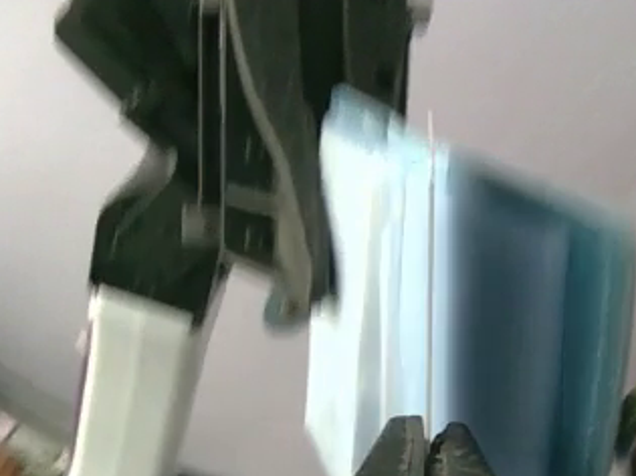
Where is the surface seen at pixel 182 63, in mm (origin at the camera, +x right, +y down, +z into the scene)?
(-54, -71, 382)

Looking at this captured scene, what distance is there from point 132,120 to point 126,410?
0.520 feet

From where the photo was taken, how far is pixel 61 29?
1.293 ft

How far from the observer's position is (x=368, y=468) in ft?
0.376

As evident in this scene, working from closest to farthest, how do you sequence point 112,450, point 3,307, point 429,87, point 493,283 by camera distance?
1. point 493,283
2. point 112,450
3. point 429,87
4. point 3,307

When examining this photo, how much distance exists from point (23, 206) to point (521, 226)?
0.677 meters

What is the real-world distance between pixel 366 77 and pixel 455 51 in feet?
1.556

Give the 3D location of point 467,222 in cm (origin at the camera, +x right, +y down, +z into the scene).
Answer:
(2.7, -0.3, 15.7)

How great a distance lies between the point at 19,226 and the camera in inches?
30.64

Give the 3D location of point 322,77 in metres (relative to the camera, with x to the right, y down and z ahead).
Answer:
(0.003, -0.050, 0.288)

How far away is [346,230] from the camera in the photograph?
0.240m

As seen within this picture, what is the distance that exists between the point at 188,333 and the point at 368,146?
0.246 m

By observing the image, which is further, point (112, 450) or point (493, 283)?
point (112, 450)

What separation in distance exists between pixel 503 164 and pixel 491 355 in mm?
625

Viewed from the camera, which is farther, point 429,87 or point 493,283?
point 429,87

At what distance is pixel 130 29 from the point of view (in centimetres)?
38.3

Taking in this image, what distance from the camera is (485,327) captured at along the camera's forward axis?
0.158 m

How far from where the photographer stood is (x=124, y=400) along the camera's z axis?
18.39 inches

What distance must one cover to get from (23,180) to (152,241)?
38.8cm

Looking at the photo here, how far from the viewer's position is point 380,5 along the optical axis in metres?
0.297

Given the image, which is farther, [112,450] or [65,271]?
[65,271]

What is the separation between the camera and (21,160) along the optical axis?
30.02 inches

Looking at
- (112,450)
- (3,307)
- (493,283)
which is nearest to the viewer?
(493,283)
